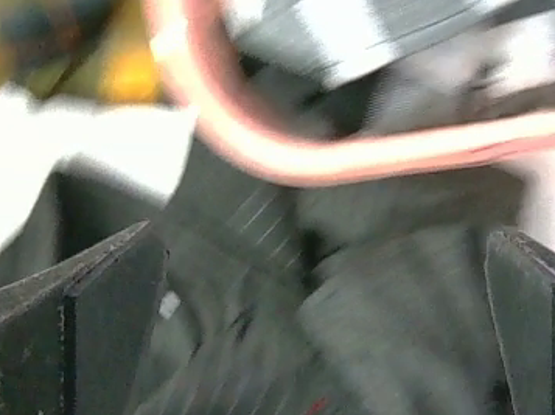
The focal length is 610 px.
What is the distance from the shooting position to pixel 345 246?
33.8 cm

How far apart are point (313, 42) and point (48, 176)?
273mm

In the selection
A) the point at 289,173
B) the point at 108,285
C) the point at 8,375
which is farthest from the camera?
the point at 289,173

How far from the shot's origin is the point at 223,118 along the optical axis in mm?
212

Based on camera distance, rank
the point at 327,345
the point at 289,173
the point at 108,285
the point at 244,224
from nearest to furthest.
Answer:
the point at 108,285
the point at 289,173
the point at 327,345
the point at 244,224

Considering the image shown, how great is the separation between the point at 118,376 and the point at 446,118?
0.146 m

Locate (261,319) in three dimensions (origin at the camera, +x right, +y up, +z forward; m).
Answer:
(-0.008, -0.062, 0.347)

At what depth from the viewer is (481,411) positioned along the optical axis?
29.0 centimetres

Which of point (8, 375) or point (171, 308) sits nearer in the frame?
point (8, 375)

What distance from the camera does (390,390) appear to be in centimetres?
28.8

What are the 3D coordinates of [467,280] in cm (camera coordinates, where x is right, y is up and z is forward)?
(9.0, -3.5, 28.6)

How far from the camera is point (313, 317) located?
0.291m

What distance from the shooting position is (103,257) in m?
0.121

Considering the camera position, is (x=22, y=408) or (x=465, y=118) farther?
(x=465, y=118)

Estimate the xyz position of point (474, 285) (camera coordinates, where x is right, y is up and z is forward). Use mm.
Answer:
(94, -37, 286)

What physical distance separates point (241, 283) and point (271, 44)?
0.616 ft

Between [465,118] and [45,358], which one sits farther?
[465,118]

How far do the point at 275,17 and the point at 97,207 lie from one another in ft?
0.815

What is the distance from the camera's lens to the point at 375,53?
20.4 centimetres

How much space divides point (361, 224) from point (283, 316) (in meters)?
0.067

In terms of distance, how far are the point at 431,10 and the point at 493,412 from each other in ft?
0.654

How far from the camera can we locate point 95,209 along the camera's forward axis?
423mm

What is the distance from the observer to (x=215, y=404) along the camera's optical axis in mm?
329
